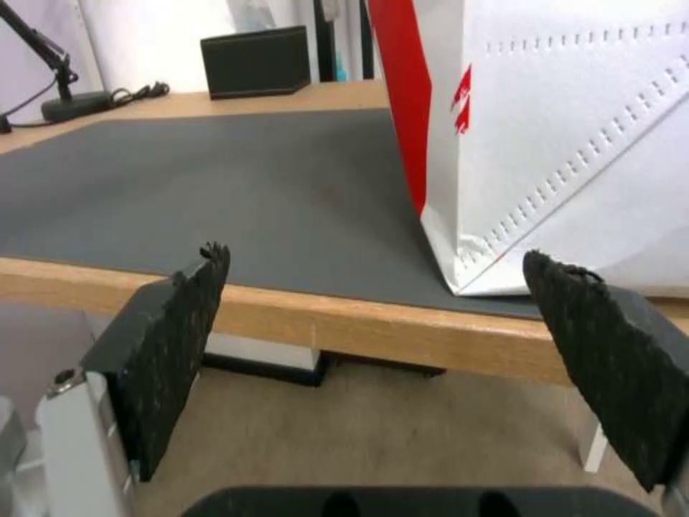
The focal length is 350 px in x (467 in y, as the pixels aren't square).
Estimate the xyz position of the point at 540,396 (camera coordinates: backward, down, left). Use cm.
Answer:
(-109.0, 33.0, -61.4)

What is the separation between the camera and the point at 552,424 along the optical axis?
40.09 inches

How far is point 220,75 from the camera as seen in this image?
764mm

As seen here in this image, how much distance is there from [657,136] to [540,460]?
982 millimetres

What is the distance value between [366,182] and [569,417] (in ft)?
3.373

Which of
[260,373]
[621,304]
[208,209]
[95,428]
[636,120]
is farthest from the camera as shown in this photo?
[260,373]

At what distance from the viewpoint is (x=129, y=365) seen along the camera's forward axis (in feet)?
0.242

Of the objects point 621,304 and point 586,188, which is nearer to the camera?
point 621,304

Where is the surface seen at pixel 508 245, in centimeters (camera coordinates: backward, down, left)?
(-20.5, -0.5, -9.6)

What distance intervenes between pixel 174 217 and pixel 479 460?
0.941 m

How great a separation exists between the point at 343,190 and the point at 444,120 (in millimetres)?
146

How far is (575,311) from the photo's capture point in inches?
3.82

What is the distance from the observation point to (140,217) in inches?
13.17

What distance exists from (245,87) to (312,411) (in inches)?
29.82

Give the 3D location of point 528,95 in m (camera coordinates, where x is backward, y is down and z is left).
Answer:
(-0.179, -0.062, -0.095)

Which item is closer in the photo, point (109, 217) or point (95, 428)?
point (95, 428)

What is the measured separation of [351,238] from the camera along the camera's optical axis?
10.63 inches

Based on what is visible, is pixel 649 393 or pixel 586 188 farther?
pixel 586 188

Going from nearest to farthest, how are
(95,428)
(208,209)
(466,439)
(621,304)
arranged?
(95,428)
(621,304)
(208,209)
(466,439)

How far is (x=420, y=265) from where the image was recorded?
241 mm

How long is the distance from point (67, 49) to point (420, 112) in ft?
3.688

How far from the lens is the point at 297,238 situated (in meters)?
0.277

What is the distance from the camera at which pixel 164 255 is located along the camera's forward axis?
27.4cm
